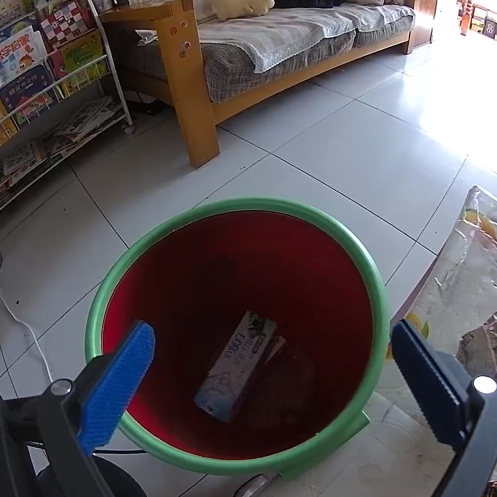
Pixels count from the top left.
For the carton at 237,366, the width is 5.1 cm.
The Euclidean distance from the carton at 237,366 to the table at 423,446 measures 24.5 cm.
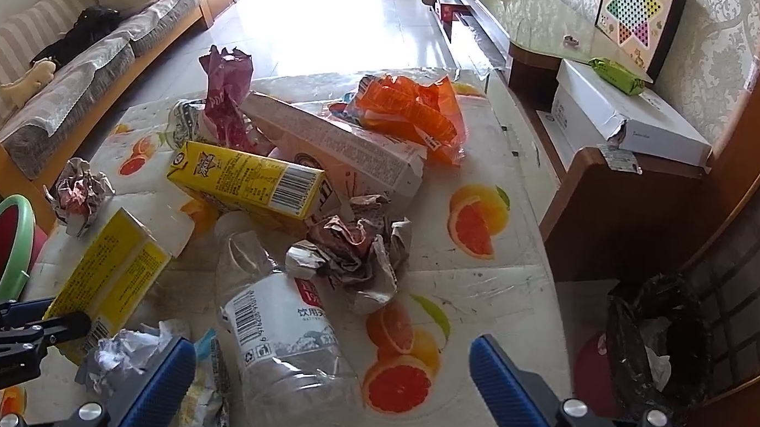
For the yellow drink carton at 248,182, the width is 3.9 cm.
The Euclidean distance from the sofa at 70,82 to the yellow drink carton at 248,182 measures 136.2 cm.
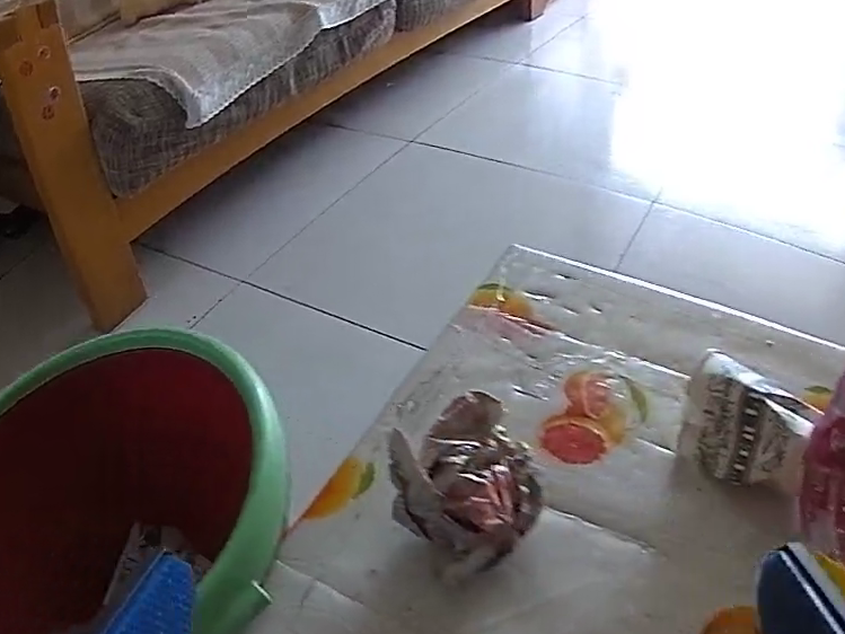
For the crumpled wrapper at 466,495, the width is 7.2 cm.
